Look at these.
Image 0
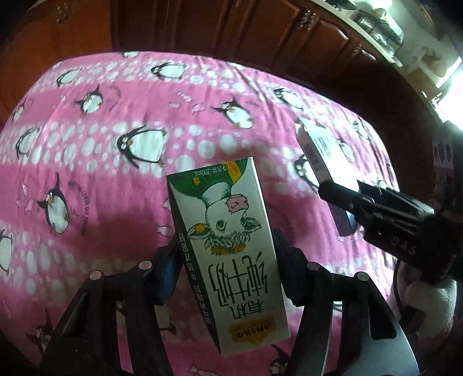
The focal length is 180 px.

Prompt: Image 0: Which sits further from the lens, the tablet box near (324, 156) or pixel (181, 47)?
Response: Pixel (181, 47).

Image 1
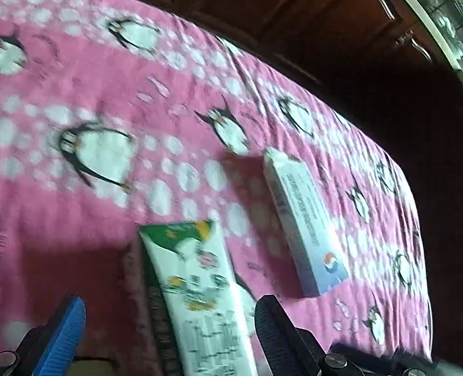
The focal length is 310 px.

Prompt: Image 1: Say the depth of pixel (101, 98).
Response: 20.0 cm.

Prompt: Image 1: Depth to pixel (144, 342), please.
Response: 14.9 cm.

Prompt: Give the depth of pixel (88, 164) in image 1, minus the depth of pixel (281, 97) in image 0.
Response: -7.2 cm.

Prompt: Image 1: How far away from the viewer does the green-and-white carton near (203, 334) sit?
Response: 13.3 cm.

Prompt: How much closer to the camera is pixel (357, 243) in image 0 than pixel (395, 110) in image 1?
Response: 134.5 cm.

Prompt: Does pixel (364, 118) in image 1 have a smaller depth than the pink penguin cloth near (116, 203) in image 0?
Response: No.

